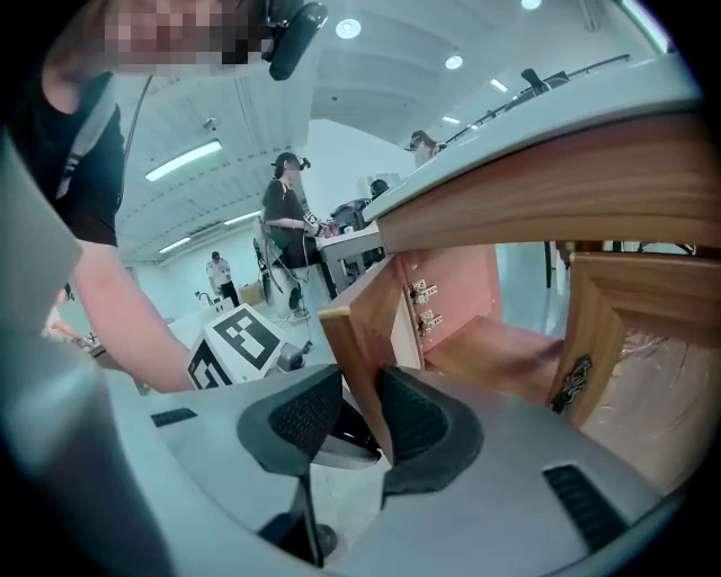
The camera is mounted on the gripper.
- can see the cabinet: yes
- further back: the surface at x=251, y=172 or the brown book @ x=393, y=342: not in the image
